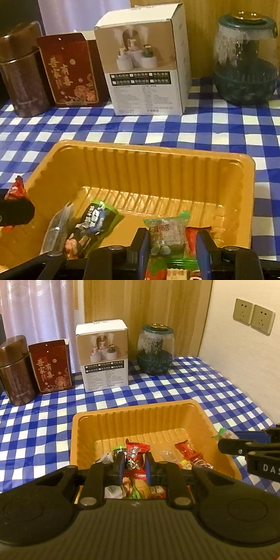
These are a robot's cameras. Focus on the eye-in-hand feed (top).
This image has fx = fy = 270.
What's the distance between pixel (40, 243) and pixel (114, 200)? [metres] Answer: 0.117 metres
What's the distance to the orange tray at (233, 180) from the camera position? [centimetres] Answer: 30.9 centimetres
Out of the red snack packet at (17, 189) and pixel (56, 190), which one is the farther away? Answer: pixel (56, 190)
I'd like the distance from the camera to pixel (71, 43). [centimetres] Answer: 49.7 centimetres
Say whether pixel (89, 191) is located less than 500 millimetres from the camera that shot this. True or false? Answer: true
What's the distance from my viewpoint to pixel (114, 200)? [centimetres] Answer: 37.5 centimetres
